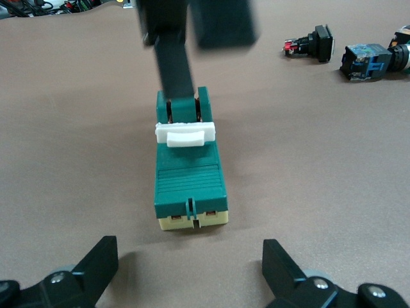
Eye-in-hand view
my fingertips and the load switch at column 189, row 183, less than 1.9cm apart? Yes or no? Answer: No.
